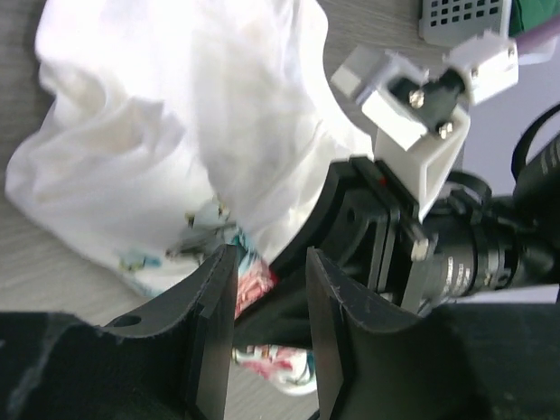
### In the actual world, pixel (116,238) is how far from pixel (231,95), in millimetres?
roughly 121 mm

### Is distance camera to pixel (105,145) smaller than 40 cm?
yes

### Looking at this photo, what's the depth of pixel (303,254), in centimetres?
roughly 19.7 cm

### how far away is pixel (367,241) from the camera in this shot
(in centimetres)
roughly 15.8 cm

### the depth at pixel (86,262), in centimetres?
roughly 19.3 cm

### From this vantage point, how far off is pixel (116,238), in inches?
roughly 6.9 in

